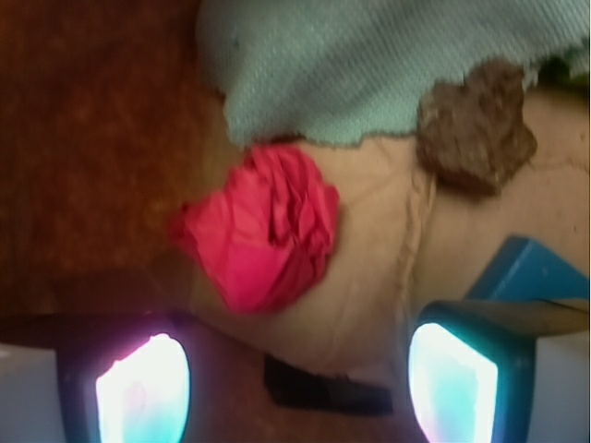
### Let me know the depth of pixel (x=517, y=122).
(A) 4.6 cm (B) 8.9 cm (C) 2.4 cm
B

